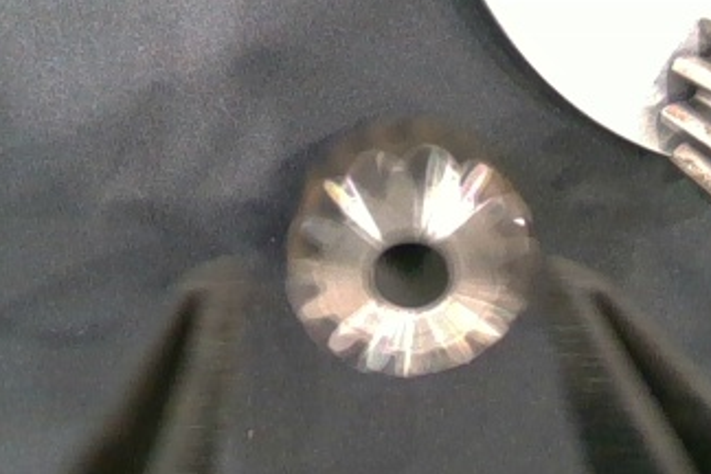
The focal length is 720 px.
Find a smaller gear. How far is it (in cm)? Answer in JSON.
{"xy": [411, 275], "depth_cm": 11.5}
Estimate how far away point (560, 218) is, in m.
0.143
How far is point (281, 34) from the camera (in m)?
0.129
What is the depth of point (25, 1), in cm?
12.8
